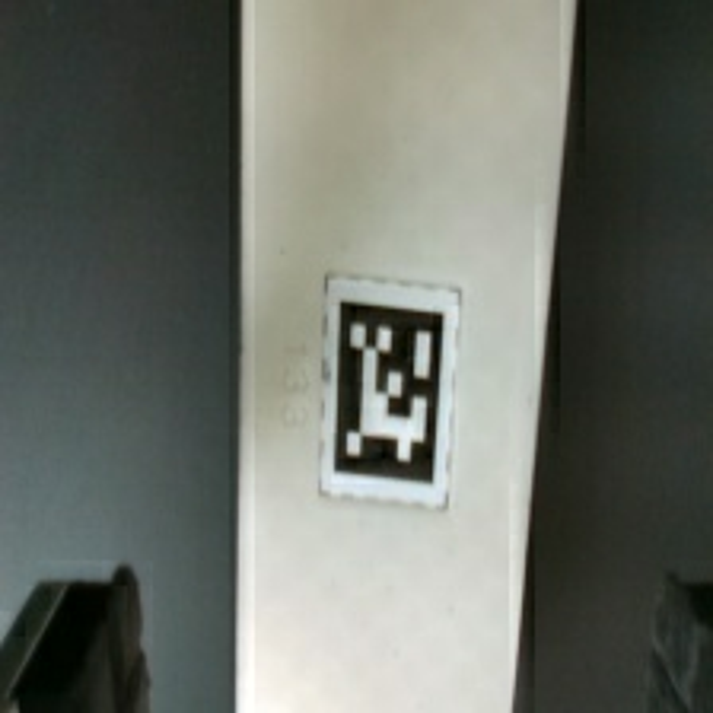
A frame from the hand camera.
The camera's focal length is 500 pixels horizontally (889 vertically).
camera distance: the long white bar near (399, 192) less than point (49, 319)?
yes
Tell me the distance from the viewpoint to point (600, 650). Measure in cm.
It's roughly 13.8 centimetres from the lens.
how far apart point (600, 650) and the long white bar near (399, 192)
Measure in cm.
Roughly 9.7 centimetres.
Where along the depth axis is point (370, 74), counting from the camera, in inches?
It's roughly 3.6 inches from the lens.
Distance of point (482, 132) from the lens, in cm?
About 9.1 centimetres.
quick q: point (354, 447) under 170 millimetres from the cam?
yes
